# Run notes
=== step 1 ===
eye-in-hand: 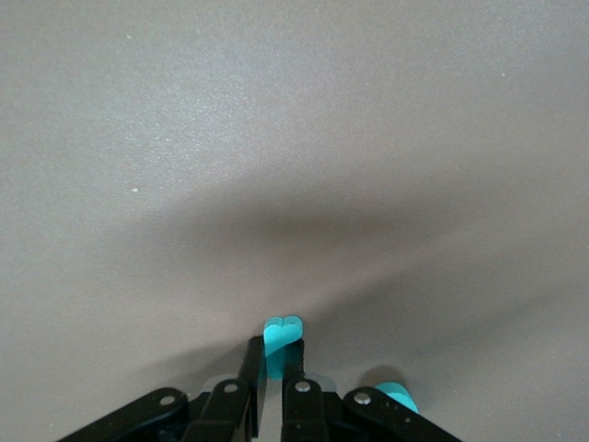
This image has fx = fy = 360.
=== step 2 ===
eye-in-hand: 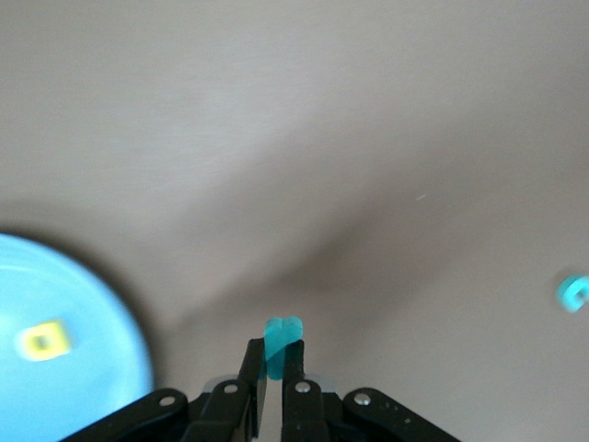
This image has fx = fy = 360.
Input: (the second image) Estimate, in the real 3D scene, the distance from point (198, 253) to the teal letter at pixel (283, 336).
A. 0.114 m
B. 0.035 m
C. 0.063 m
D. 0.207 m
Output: A
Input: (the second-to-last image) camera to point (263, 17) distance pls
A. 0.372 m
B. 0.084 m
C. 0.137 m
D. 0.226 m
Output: C
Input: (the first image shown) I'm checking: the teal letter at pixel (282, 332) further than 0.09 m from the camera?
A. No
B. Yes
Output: B
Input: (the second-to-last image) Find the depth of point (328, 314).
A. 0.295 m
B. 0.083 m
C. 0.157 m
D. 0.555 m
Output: C
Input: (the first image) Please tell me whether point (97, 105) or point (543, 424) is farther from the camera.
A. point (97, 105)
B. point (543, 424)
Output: B
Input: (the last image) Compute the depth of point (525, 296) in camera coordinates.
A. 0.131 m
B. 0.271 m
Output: B
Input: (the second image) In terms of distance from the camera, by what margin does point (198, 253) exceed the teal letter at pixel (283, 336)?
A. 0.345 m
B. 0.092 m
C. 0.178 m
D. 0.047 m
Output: B
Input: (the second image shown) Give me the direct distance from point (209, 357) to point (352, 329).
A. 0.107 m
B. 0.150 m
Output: A
